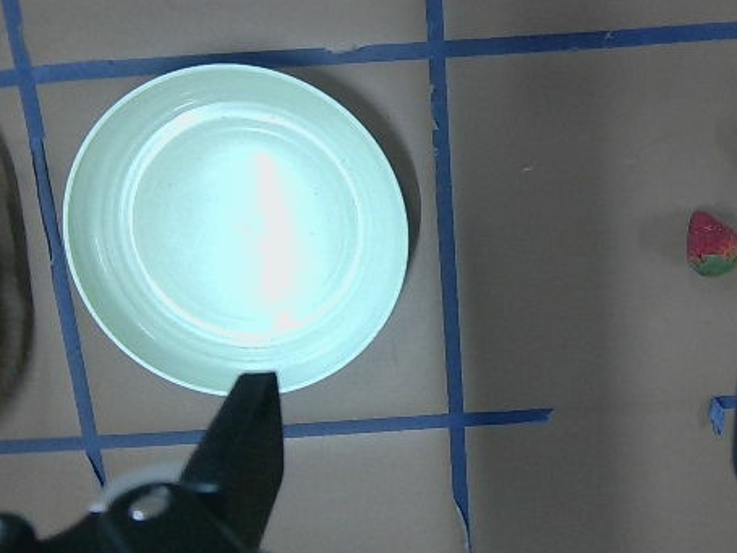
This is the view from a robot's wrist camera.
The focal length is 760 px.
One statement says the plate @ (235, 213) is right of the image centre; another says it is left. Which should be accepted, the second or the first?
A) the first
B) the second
B
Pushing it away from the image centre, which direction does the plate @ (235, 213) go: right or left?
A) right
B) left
B
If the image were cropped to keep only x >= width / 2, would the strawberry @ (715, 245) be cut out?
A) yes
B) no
B
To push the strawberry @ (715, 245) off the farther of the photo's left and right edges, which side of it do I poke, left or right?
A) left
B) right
B
